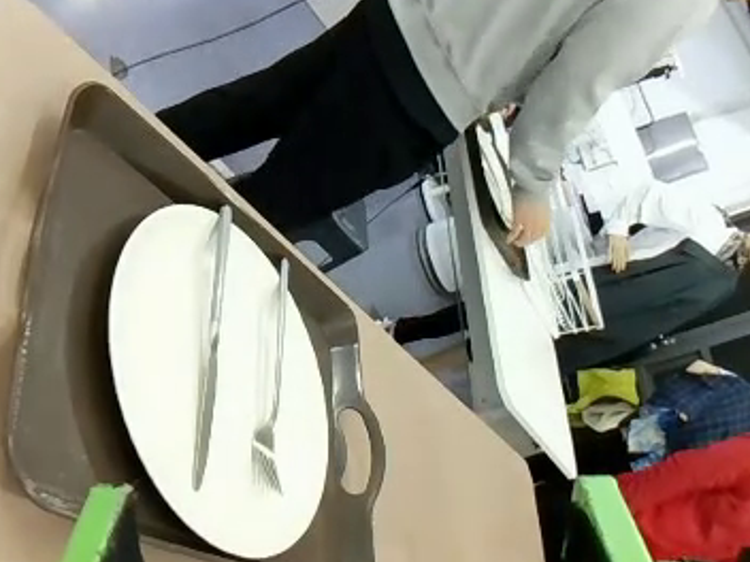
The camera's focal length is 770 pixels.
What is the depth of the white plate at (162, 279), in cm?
53.4
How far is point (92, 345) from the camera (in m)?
0.452
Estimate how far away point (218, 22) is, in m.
2.604
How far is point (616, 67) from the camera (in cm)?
114.0
